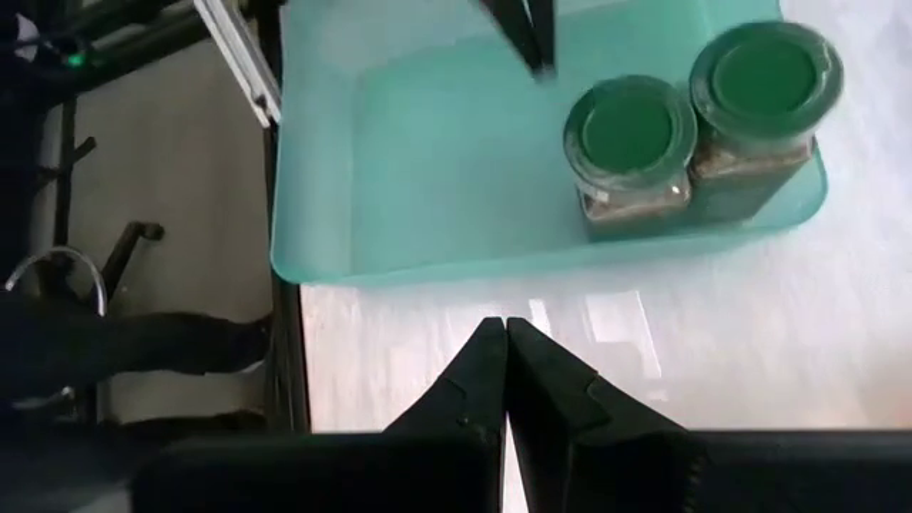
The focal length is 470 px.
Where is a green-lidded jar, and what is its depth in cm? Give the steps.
Position in the image: (631, 121)
Opposite edges: (567, 156), (691, 156)
Size in the image = 691 − 567 = 124 px
True size ≈ 4.3 cm
Depth = focal length × true size / size in the image = 470 × 4.3 / 124 = 16.3 cm
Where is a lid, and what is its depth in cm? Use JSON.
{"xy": [767, 70], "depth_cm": 15.3}
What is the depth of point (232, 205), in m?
1.392
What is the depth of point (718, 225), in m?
0.235
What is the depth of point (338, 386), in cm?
29.5
